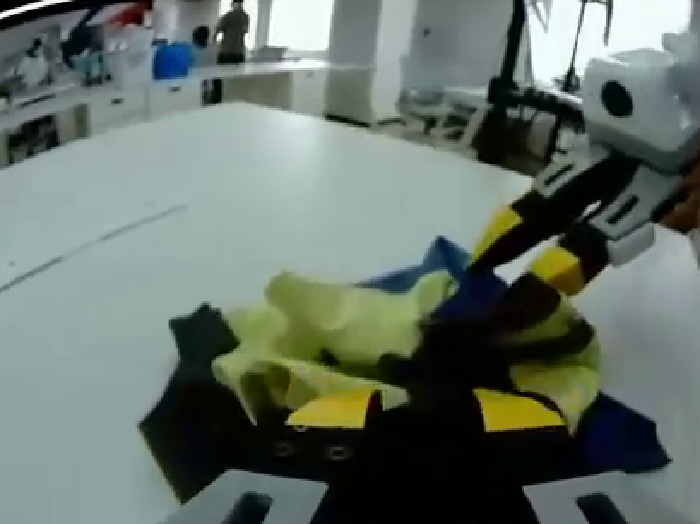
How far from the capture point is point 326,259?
313mm

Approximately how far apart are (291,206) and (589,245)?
31.4cm

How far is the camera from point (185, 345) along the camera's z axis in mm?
188

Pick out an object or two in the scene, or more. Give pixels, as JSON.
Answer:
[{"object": "large white table", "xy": [83, 350]}]

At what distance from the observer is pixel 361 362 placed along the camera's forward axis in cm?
15.9

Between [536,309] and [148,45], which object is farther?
[148,45]

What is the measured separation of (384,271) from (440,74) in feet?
14.370

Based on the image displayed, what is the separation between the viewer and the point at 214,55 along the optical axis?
3.085 m

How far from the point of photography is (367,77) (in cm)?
338.9

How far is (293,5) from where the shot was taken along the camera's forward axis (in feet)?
13.906

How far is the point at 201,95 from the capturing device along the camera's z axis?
207.2cm

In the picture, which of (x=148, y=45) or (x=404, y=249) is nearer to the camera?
(x=404, y=249)

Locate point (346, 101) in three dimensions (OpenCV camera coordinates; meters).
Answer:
(-0.086, -1.688, 3.612)

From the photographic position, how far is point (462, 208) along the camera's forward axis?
16.45 inches

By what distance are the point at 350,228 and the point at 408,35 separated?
4.156 metres

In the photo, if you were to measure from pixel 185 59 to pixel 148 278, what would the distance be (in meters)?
2.322

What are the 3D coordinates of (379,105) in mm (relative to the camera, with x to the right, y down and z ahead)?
(269, -1683, 3661)
